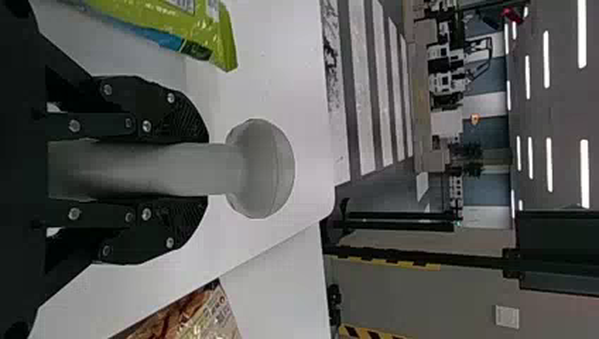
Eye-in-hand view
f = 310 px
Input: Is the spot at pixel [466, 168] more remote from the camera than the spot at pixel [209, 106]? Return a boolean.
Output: True
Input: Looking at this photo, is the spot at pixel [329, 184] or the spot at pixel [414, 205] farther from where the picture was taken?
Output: The spot at pixel [414, 205]
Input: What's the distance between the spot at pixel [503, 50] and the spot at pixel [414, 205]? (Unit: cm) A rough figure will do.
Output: ~1125cm
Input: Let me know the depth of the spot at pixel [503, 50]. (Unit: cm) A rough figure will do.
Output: ~1320cm
